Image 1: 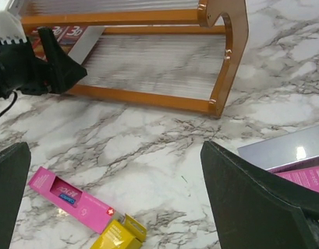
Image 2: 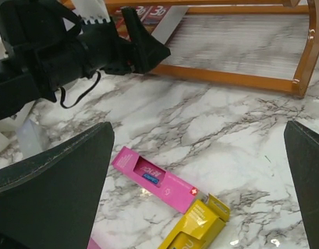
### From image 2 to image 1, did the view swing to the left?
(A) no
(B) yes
A

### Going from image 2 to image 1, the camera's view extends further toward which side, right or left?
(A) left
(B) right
B

